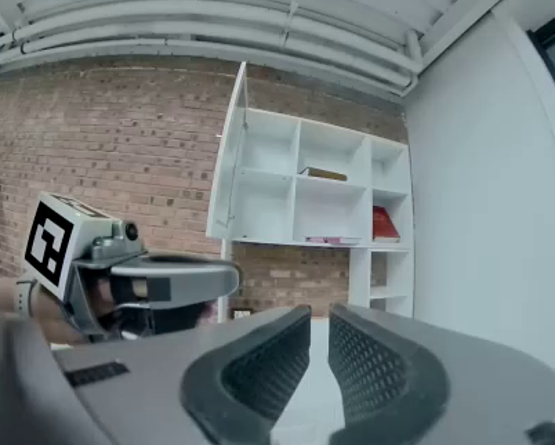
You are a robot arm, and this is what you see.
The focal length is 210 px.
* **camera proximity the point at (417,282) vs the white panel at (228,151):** The white panel at (228,151)
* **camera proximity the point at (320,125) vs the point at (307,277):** The point at (320,125)
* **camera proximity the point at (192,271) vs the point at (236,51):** The point at (192,271)
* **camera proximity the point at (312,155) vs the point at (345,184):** The point at (345,184)
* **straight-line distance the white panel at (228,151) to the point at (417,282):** 144.3 cm
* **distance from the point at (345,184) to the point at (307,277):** 59.4 cm
